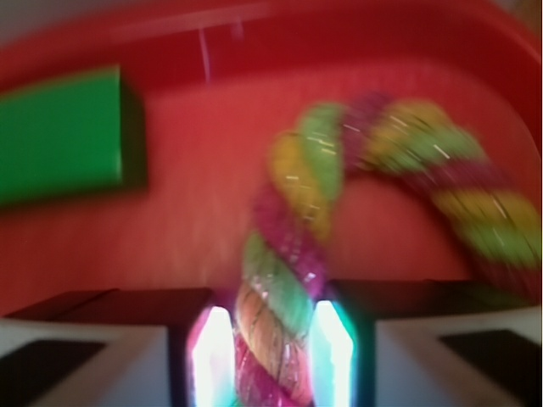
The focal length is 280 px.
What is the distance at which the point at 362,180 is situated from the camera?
77 mm

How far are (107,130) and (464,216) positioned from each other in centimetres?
9.3

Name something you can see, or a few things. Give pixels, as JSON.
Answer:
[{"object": "multicolored rope", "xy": [279, 322]}]

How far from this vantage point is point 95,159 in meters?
0.06

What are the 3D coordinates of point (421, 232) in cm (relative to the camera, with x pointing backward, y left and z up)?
(-7.6, -4.5, -0.7)

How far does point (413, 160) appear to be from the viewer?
2.90 inches

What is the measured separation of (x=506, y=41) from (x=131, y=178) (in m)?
0.12

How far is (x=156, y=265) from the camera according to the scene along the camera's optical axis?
0.07 meters

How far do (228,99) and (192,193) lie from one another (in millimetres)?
29

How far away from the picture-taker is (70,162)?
0.06 m

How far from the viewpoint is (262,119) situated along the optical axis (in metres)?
0.08

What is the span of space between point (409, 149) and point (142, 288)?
3.11 inches

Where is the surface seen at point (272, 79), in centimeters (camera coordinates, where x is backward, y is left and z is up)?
(-8.2, -0.4, 3.8)

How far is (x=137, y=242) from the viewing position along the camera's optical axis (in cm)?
7.3

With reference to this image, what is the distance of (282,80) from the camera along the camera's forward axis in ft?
0.27
